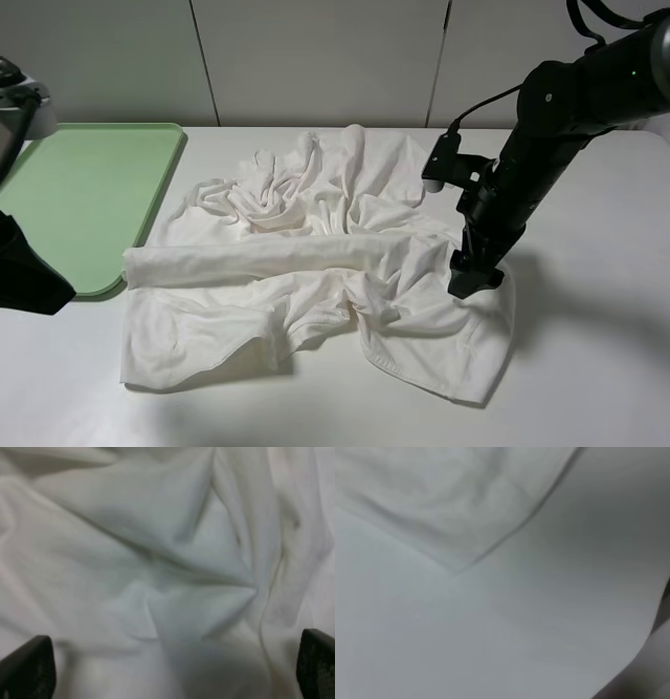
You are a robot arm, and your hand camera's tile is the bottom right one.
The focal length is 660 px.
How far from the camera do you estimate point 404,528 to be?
31.6 cm

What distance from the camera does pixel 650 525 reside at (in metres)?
0.339

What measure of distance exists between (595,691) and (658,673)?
209mm

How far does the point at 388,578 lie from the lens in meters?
0.323

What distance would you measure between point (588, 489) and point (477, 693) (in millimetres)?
118

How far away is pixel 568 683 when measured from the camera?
0.348m

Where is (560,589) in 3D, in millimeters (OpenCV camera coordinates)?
(29, 9, 338)

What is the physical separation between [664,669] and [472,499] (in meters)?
0.292

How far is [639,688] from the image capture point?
543 millimetres

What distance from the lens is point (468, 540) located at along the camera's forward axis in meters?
0.322

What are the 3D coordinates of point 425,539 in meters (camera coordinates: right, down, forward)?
(-0.038, -0.016, 0.319)

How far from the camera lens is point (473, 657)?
337mm

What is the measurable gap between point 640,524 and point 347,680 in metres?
0.167

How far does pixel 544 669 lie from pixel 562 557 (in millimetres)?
59

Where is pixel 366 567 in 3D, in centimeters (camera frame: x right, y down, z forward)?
(-6.6, -0.3, 32.0)

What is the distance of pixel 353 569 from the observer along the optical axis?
0.319 m

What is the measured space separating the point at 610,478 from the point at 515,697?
122mm

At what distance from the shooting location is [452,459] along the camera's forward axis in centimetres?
31.0
